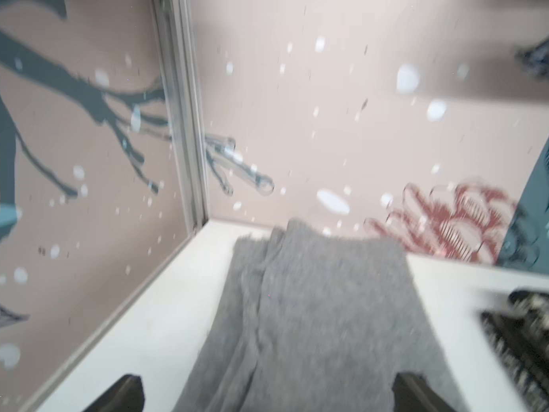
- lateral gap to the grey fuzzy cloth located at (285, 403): right: 12 mm
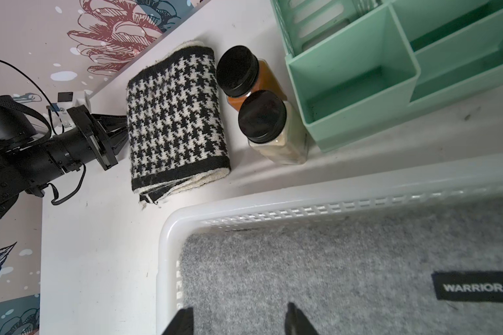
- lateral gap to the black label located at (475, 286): right: 143 mm
